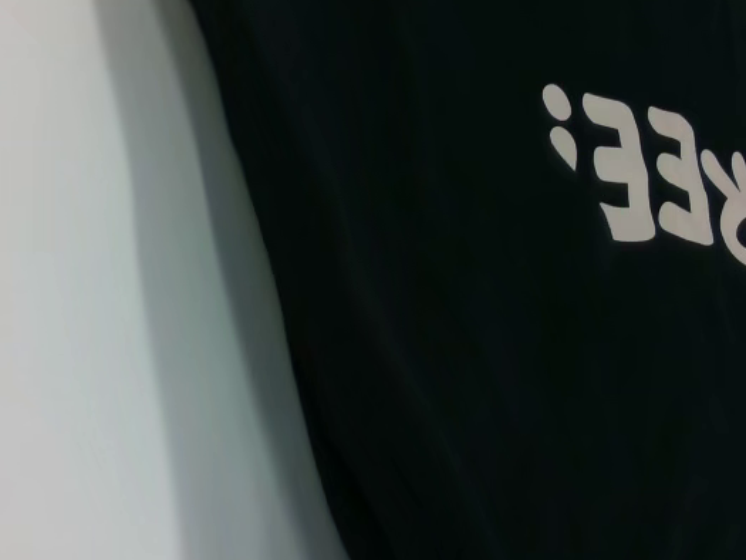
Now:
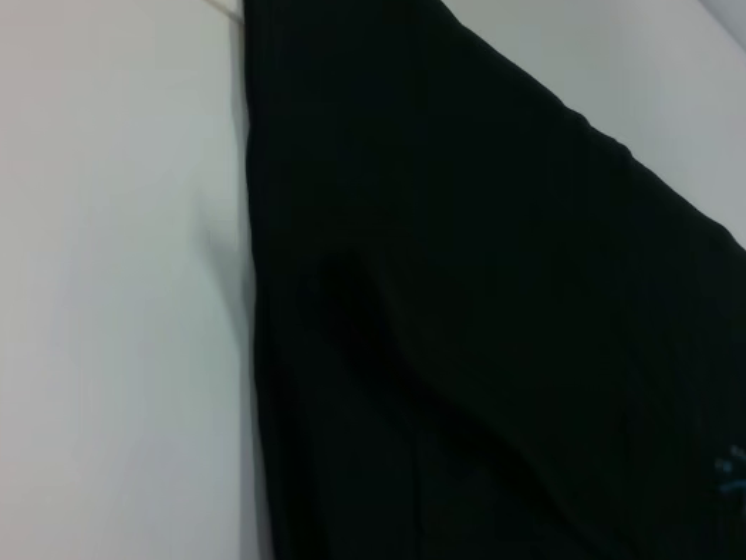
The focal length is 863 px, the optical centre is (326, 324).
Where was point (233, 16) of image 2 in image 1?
out of view
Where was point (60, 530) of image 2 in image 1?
[2, 189]
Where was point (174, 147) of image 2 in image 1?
out of view
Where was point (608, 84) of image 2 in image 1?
out of view
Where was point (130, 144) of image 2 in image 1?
out of view
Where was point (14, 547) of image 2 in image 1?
out of view
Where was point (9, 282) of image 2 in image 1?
out of view
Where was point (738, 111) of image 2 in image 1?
out of view
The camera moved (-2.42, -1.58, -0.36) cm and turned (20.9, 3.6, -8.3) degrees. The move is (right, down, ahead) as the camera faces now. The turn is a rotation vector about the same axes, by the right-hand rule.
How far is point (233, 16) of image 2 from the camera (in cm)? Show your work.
Same point in image 1: out of view, so can't triangulate
Estimated depth ≈ 32.0 cm
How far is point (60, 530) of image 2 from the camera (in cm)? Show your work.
Same point in image 1: (2, 189)
Lens distortion: small
With the camera's turn undone = (2, 189) rotated by (-20.9, -3.6, 8.3) degrees = (-61, 456)
Shift in x = -61 − 60 = -121 px
Pixels from centre = -61 − 326 = -387 px
Depth = (focal length × move right − pixels from centre × move ahead) / shift = (863 × (-2.42) − (-387) × (-0.36)) / (-121) = (-2088.46 − 139.32) / (-121) = -2227.78 / (-121) = 18.4 cm
